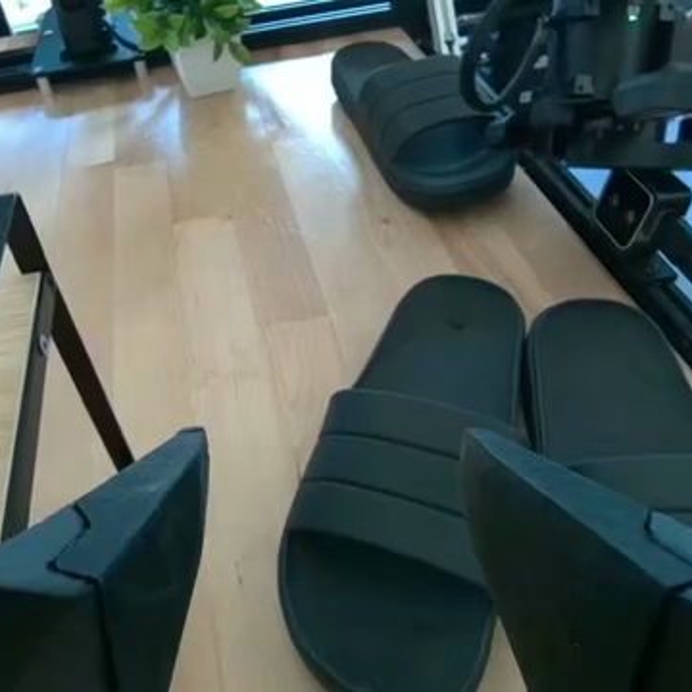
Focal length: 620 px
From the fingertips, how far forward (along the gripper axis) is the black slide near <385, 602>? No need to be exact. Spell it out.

ten centimetres

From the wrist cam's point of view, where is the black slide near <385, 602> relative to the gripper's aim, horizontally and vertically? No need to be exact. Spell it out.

four centimetres right and twelve centimetres down

